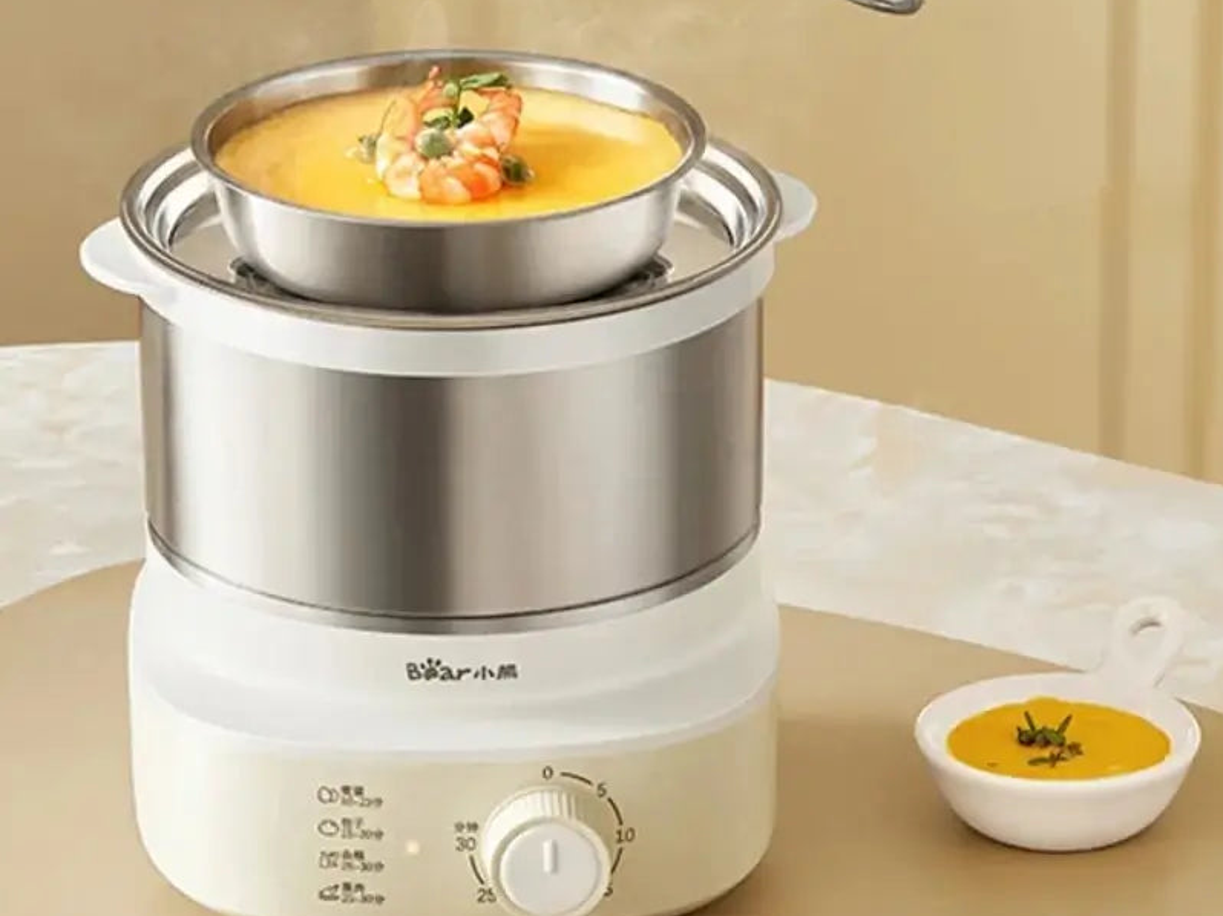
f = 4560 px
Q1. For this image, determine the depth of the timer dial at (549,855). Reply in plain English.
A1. It's about 4.3 ft away.

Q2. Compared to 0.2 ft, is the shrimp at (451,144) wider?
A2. No.

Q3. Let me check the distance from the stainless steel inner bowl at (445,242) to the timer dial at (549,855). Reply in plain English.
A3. That's roughly 0.6 ft.

